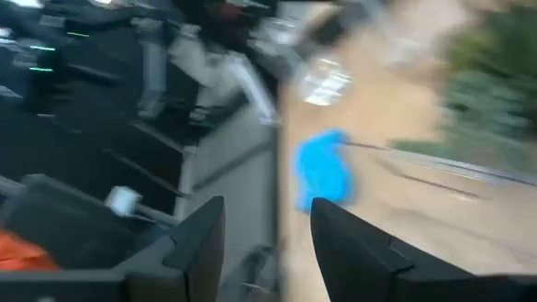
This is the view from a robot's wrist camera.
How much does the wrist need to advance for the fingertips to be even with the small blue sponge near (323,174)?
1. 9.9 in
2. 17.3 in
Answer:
1
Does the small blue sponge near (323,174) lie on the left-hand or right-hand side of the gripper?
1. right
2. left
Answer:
1
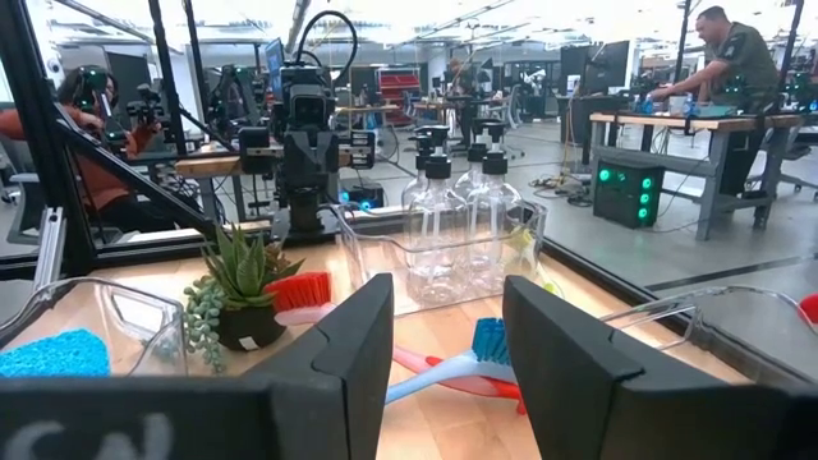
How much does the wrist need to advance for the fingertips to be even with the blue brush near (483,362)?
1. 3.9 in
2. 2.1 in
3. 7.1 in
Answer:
3
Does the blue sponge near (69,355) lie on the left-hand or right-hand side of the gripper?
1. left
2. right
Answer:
1
